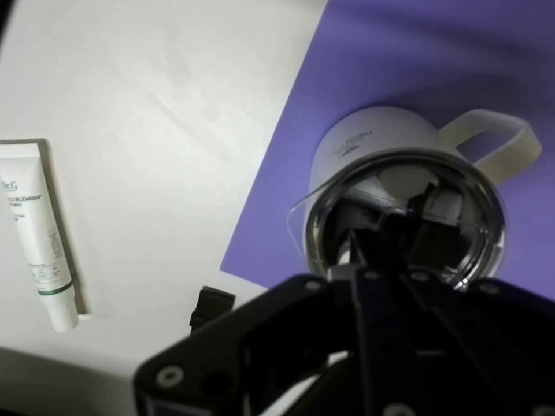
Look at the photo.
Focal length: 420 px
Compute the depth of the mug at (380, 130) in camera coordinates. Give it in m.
Approximately 0.199 metres.
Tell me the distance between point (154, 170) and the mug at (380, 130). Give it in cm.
Approximately 15.8 centimetres.
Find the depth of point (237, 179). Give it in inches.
Approximately 11.1 inches.
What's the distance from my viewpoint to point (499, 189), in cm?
Approximately 26.5 centimetres.
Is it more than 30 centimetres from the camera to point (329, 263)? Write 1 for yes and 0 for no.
0
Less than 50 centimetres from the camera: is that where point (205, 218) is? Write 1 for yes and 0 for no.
1
